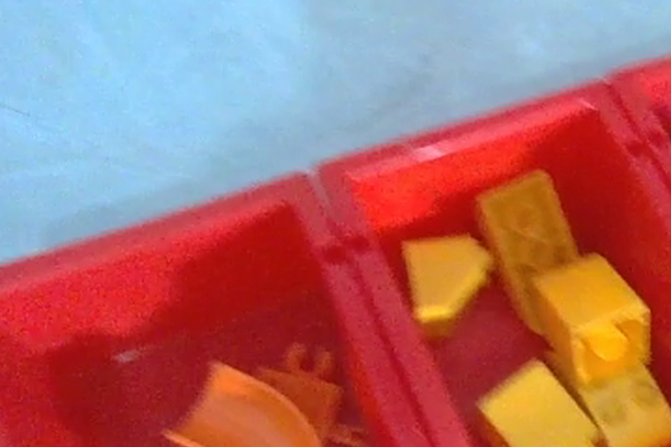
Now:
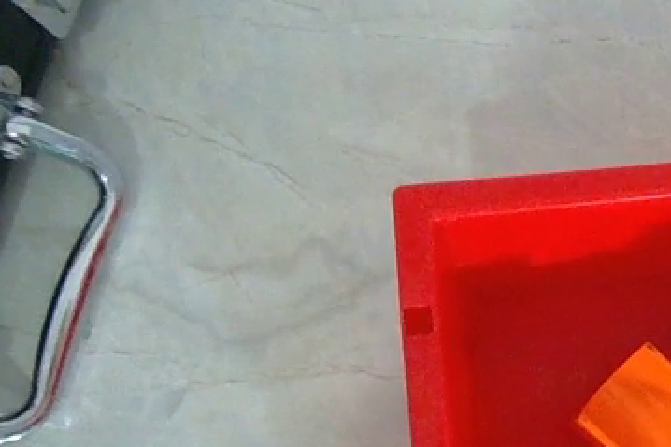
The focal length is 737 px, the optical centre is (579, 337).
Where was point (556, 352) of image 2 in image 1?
[165, 410]
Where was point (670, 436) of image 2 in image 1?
[257, 435]
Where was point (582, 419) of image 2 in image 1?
[174, 445]
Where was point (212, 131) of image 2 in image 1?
out of view
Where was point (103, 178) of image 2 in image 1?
out of view
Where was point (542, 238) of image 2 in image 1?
[86, 309]
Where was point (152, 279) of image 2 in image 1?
out of view
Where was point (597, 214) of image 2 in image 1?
[116, 274]
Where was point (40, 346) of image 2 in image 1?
out of view
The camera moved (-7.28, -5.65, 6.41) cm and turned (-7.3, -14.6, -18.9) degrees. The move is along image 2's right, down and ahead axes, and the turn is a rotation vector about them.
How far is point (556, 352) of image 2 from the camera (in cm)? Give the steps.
In image 1: (165, 410)
Lens distortion: small
Without the rotation = (165, 410) rotated by (7.3, 14.6, 18.9) degrees = (394, 218)
Parallax in x = 394 - 556 = -162 px
Pixels from centre = 394 - 579 = -185 px
Depth = (focal length * move right - pixels from centre * move ahead) / parallax = (737 * (-7.28) - (-185) * 6.41) / (-162) = (-5365.36 - (-1185.85)) / (-162) = -4179.51 / (-162) = 25.8 cm
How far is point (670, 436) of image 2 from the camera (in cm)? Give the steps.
In image 1: (257, 435)
Lens distortion: small
Without the rotation = (257, 435) rotated by (7.3, 14.6, 18.9) degrees = (461, 266)
Parallax in x = 461 - 670 = -209 px
Pixels from centre = 461 - 579 = -118 px
Depth = (focal length * move right - pixels from centre * move ahead) / parallax = (737 * (-7.28) - (-118) * 6.41) / (-209) = (-5365.36 - (-756.38)) / (-209) = -4608.98 / (-209) = 22.1 cm
